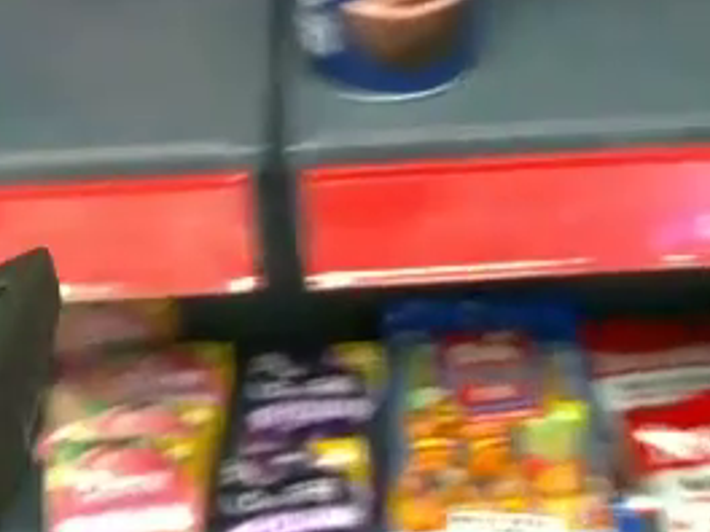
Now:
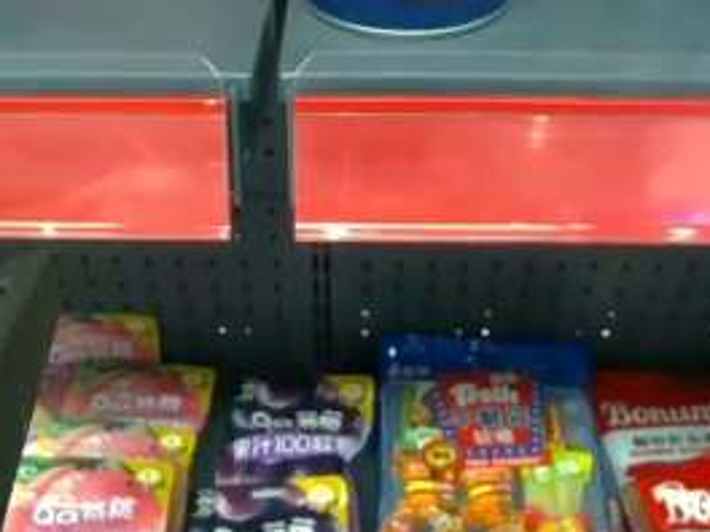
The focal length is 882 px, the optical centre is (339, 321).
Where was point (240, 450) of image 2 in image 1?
[259, 419]
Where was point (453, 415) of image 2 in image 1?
[454, 374]
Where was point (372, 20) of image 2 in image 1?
[364, 87]
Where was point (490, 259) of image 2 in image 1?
hidden
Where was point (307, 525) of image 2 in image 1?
[325, 485]
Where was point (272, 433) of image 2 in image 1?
[286, 402]
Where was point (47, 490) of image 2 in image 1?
[87, 469]
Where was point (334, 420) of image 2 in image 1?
[342, 385]
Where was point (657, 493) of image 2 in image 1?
[643, 435]
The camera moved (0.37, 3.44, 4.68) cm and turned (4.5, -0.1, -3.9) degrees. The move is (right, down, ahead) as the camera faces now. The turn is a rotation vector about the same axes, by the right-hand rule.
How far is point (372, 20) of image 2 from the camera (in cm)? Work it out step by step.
Match in image 1: (364, 87)
Lens distortion: small
With the camera's turn undone = (364, 87) rotated by (-4.5, 0.1, 3.9) degrees = (378, 162)
Shift in y = 162 - 20 = 142 px
Pixels from centre = 162 - 321 = -159 px
Depth = (focal length * move down - pixels from centre * move ahead) / shift = (882 * 3.44 - (-159) * 4.68) / 142 = (3034.08 - (-744.12)) / 142 = 3778.2 / 142 = 26.6 cm
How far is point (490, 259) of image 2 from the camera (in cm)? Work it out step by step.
Match in image 1: hidden, so can't triangulate
Depth ~ 68.2 cm
